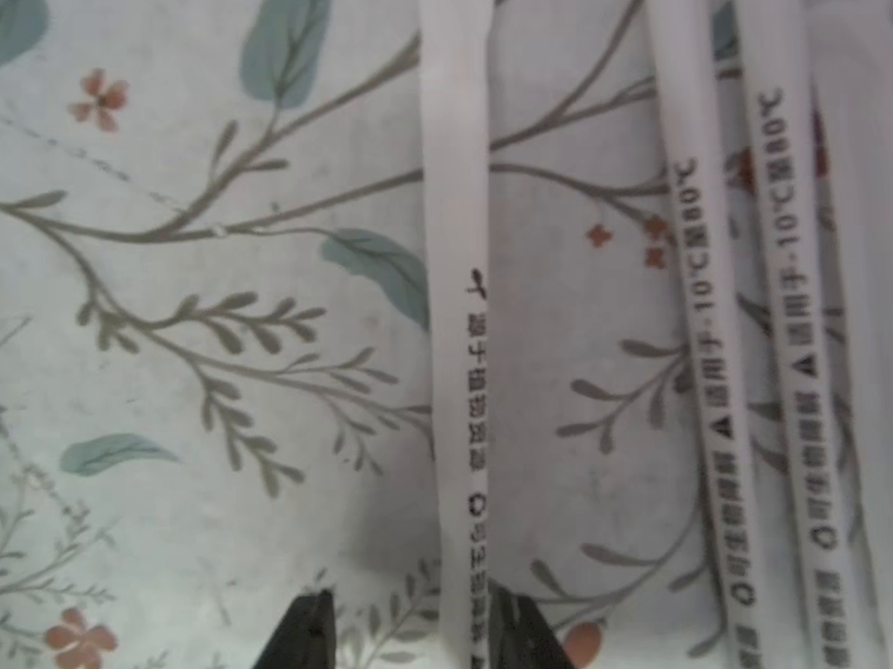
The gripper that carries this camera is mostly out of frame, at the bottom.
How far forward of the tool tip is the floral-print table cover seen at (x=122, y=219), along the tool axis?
Approximately 0.041 metres

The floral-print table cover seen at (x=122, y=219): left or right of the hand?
Left

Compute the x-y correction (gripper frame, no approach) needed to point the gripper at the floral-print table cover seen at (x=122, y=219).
0.056 metres to the left, 0.056 metres up

